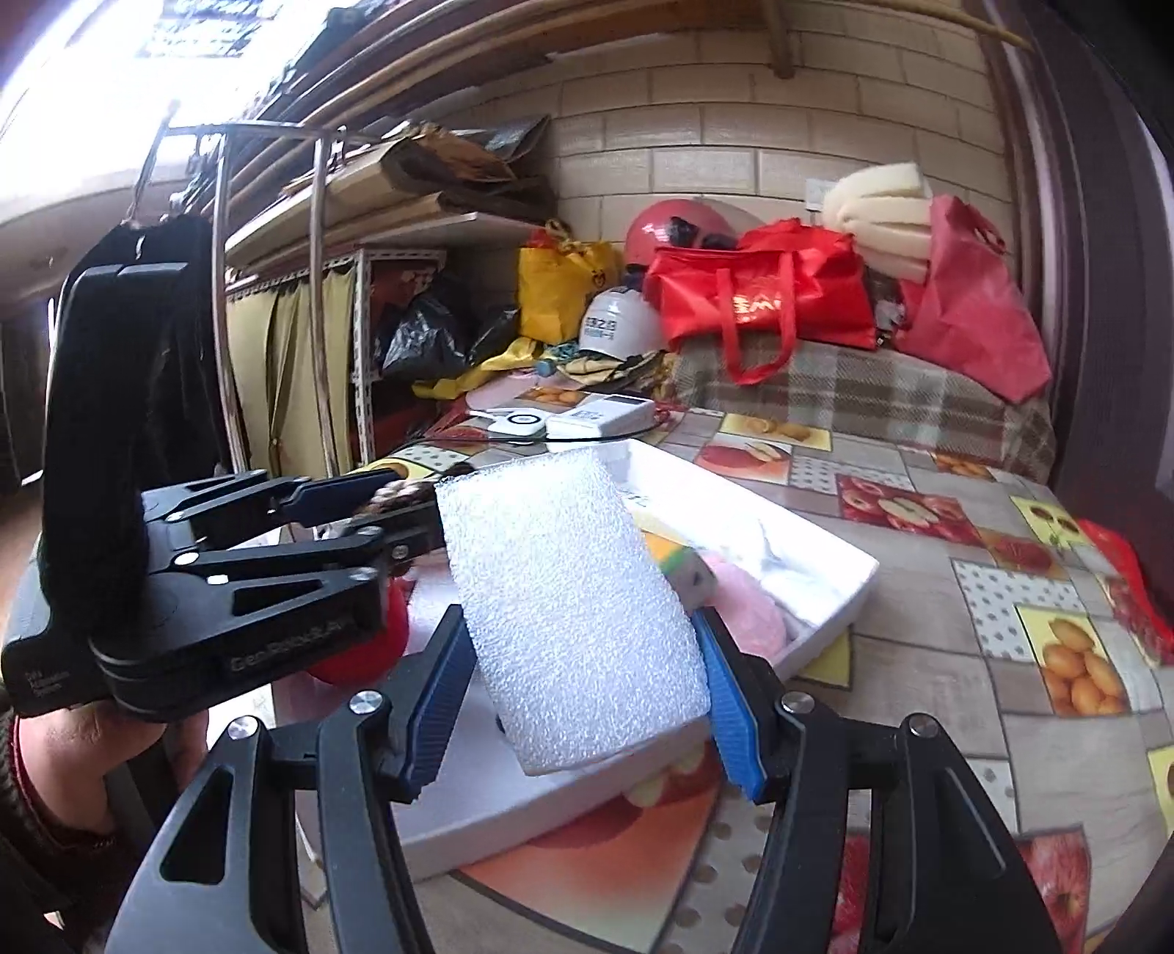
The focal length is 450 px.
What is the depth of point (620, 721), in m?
0.093
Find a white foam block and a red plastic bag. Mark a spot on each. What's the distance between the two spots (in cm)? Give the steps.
White foam block: at (588, 657), depth ≈ 9.8 cm
Red plastic bag: at (792, 276), depth ≈ 56.5 cm
Offset across the image ≈ 47.8 cm
Depth offset = 56.5 - 9.8 = 46.7 cm
Straight-line distance = √(offset across the image² + depth offset²) = √(47.8² + 46.7²) = 66.8 cm
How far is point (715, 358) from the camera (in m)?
0.691
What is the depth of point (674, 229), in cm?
72.0
